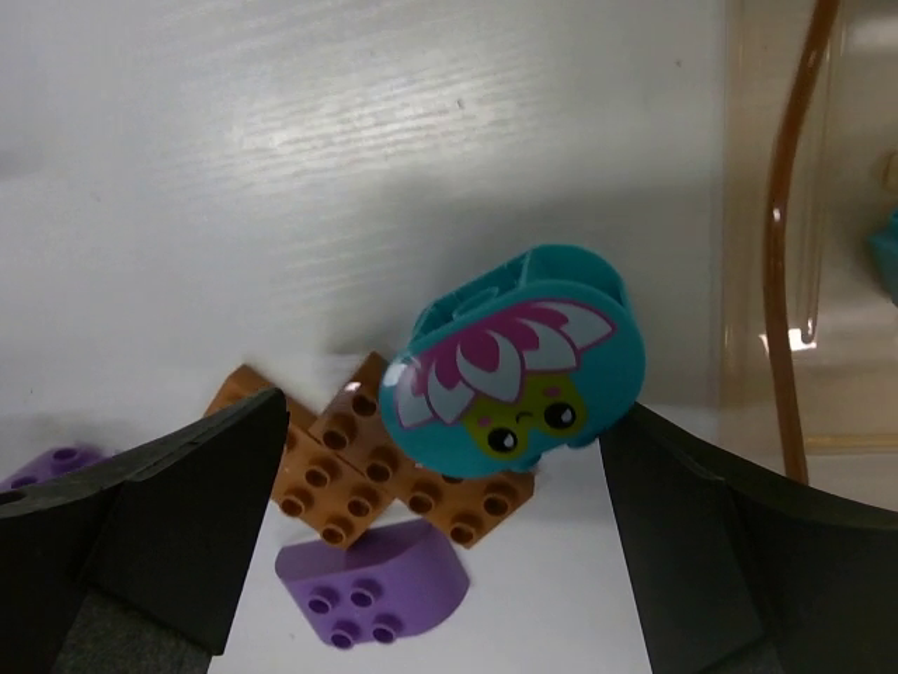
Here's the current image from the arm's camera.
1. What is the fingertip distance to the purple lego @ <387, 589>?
About 6.9 centimetres
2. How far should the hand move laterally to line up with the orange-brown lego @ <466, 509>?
0.7 centimetres right
